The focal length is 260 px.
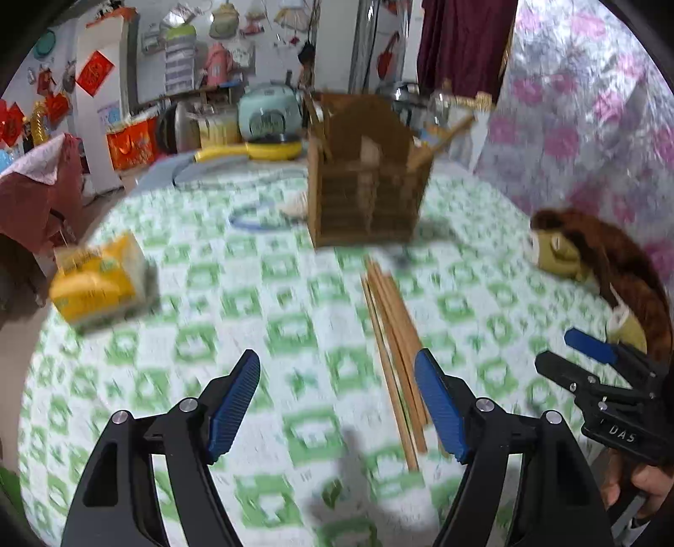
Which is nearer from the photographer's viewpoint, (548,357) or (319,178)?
(548,357)

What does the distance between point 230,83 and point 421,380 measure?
2.155 metres

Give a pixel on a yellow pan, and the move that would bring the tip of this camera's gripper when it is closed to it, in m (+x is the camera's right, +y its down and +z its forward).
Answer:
[257, 150], offset (-0.198, -0.371, 0.421)

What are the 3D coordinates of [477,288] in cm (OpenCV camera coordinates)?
(18.4, 0.2, 30.9)

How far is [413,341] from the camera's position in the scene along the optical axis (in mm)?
241

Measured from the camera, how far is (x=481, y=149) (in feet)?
2.392

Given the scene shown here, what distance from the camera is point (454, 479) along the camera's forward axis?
5.87 inches

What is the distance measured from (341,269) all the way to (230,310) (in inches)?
5.43

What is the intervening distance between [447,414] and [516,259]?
40.7cm

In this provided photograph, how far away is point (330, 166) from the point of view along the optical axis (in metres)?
0.257

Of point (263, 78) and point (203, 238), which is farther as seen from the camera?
point (263, 78)

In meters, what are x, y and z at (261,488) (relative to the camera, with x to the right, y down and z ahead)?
(-0.055, 0.146, 0.138)

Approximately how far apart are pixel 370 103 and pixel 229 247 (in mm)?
262

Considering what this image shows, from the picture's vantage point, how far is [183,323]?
0.231 metres

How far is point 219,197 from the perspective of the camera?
417mm

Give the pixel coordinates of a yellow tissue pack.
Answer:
(99, 284)

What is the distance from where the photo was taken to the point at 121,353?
0.191 m

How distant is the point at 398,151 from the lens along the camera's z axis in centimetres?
31.4

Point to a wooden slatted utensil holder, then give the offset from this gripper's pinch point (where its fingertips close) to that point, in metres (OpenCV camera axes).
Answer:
(367,173), offset (0.033, -0.163, 0.141)

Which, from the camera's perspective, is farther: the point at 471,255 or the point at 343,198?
the point at 471,255
